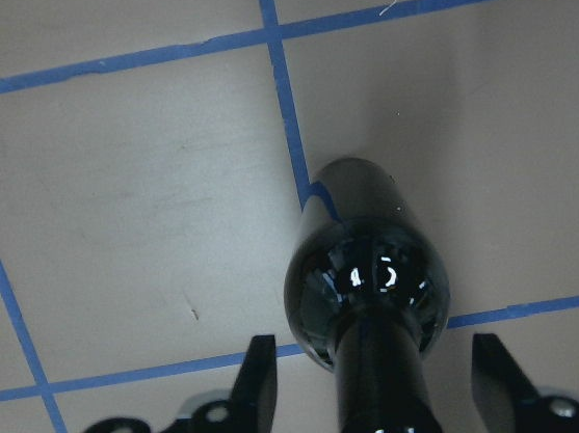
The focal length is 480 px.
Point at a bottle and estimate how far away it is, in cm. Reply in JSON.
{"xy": [366, 287], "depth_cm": 18.2}
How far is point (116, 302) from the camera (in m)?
0.372
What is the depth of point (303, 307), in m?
0.193
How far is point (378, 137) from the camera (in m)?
0.342
